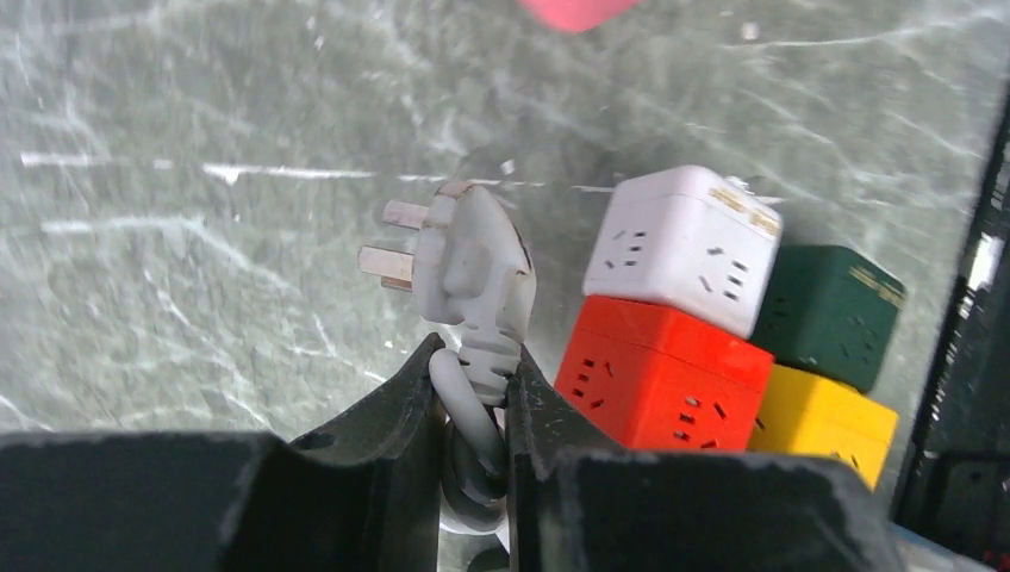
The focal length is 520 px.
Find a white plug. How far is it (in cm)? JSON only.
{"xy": [689, 237], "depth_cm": 19.6}
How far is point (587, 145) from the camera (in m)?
0.282
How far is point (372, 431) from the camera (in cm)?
8.0
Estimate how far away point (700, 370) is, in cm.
19.4
